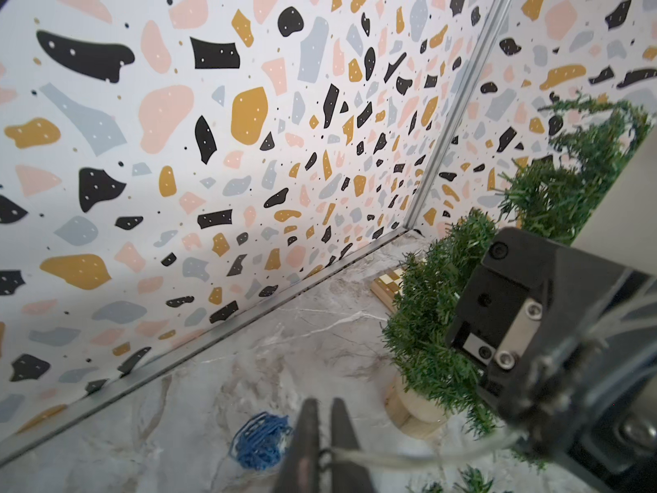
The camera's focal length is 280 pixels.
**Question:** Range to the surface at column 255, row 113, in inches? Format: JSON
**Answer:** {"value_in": 14.0}

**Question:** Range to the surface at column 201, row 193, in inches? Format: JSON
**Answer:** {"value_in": 13.8}

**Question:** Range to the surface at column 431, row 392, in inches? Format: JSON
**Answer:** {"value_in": 11.1}

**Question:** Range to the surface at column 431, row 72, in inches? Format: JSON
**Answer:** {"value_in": 23.9}

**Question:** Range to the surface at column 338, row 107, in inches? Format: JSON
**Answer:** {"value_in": 18.2}

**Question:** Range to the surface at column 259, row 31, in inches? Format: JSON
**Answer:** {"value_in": 12.2}

